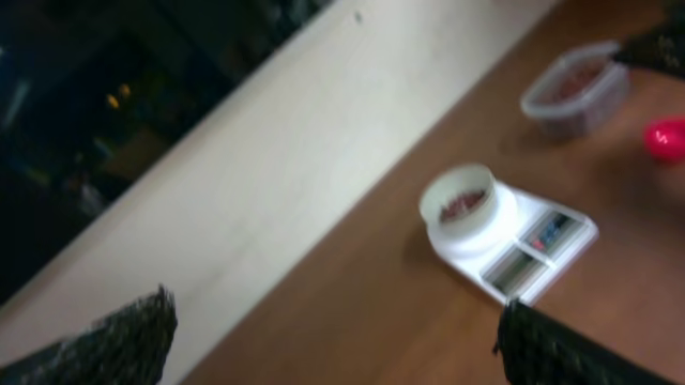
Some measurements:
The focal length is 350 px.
* **the bowl near (469, 178) width (real) (millimetres):** 116
* **true distance the red scoop near (665, 134) to the scale near (541, 231) (millimetres):** 192
